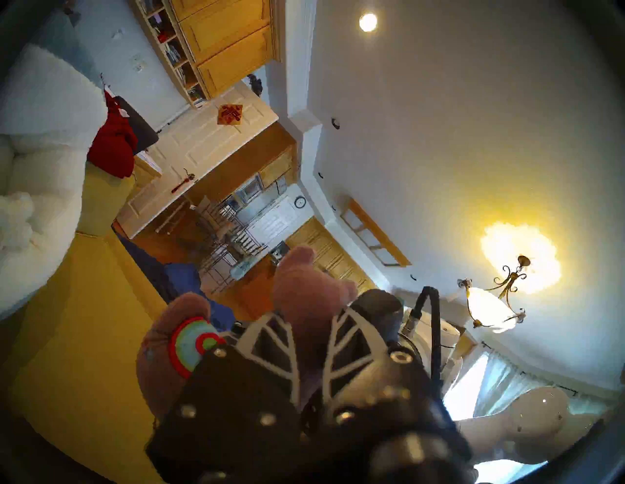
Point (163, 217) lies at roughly 9.5 ft from the camera.
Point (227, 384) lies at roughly 0.2 ft from the camera.
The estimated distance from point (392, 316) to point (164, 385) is 0.5 ft.
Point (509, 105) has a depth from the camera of 4.1 ft.
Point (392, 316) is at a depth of 0.5 ft.
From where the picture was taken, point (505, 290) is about 6.6 ft away.
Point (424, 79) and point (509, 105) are 2.2 ft apart.
